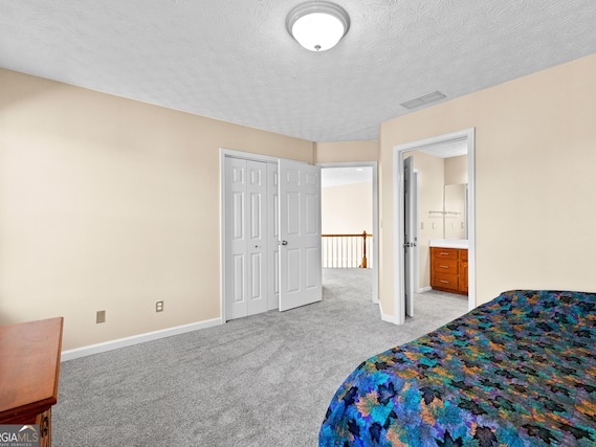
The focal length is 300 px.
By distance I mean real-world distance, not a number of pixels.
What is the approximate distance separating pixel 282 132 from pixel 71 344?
10.8 ft

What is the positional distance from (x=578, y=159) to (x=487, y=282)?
47.5 inches

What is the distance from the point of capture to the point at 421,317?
3692 mm

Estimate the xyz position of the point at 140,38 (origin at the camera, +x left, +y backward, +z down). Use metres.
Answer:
(1.05, -2.03, -1.25)

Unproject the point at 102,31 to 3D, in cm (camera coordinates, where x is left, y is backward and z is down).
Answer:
(127, -197, -125)

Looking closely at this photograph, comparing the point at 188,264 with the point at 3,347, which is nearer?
the point at 3,347

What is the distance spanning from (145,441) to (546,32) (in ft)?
11.5

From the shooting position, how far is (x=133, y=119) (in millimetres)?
3084

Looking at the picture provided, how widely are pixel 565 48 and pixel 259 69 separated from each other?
2256mm

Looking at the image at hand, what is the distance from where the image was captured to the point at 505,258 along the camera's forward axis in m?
2.56

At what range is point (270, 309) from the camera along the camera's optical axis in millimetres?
4152

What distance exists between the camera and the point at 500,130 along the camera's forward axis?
2.60 metres

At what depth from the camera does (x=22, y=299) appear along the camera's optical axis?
2.55 meters

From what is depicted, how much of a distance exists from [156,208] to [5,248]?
119 cm

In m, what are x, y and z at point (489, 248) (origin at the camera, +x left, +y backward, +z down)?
(-1.77, -2.66, 0.23)

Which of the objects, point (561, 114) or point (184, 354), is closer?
point (561, 114)

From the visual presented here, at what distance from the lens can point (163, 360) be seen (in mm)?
2685

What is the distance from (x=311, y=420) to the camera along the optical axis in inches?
72.0

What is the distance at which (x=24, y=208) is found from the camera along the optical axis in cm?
257

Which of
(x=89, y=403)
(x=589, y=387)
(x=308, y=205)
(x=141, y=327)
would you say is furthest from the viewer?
(x=308, y=205)

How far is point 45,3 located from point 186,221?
210cm

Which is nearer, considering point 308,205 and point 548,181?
point 548,181

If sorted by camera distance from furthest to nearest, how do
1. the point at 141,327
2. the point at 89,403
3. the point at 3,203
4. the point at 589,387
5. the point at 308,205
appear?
the point at 308,205, the point at 141,327, the point at 3,203, the point at 89,403, the point at 589,387
